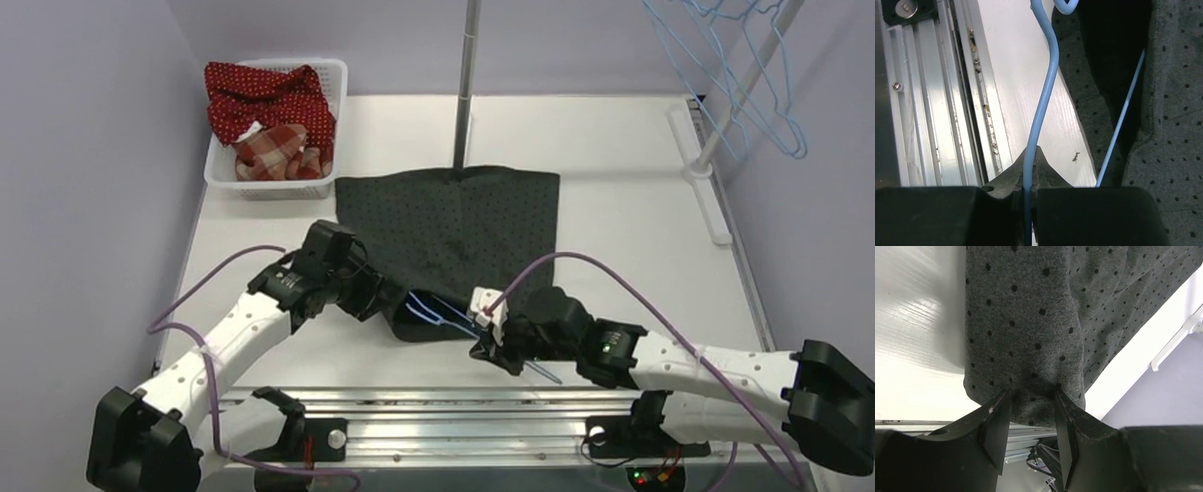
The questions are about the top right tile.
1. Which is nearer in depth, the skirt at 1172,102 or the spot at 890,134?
the skirt at 1172,102
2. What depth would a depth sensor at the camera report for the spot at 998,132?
235 mm
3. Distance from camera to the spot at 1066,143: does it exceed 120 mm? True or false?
true
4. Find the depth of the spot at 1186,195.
192 mm
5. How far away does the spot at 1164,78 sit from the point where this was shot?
215 mm
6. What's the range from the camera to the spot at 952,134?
239 mm
